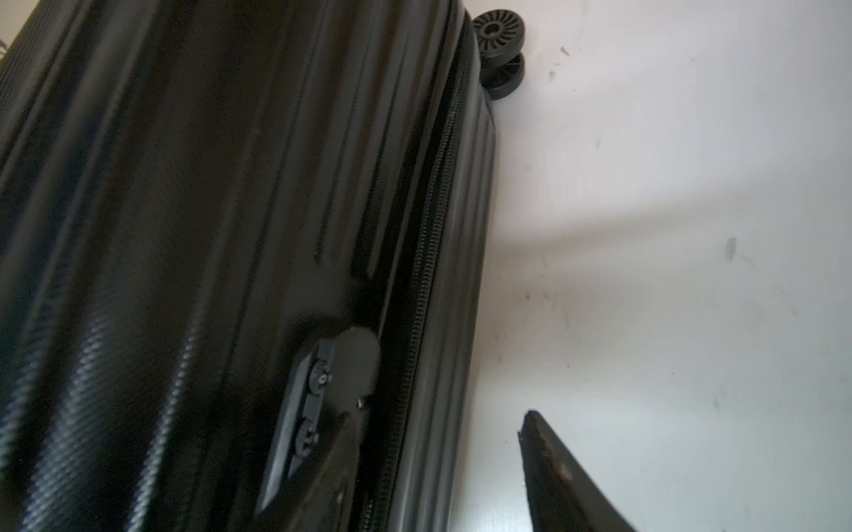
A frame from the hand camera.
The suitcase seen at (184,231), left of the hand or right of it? left
